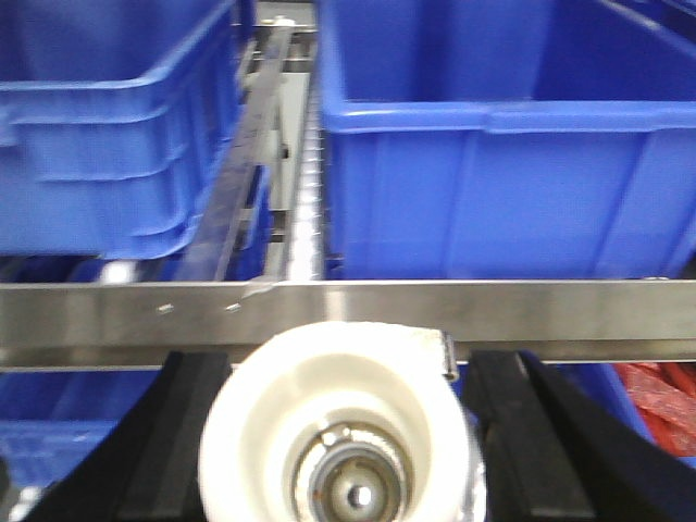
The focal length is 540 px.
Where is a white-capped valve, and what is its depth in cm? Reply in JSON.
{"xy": [325, 419], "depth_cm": 11.0}
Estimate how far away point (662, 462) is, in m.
0.078
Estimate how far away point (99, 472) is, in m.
0.080
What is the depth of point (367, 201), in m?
0.435
